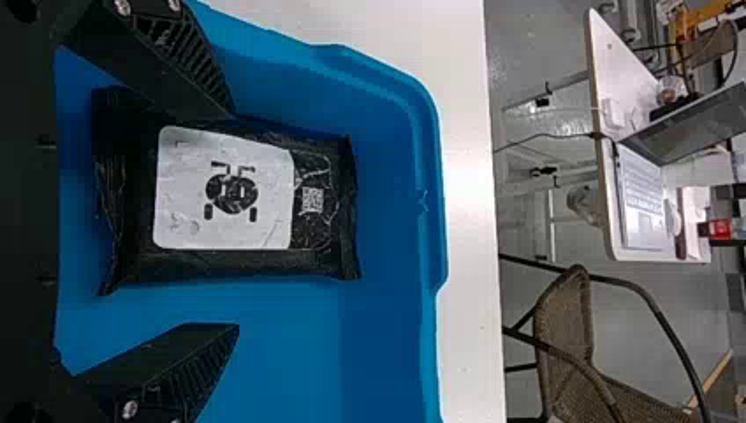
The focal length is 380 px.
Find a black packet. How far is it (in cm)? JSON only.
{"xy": [229, 192], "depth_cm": 18.5}
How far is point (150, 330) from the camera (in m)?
0.186
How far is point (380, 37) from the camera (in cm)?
31.6
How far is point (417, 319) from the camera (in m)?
0.210
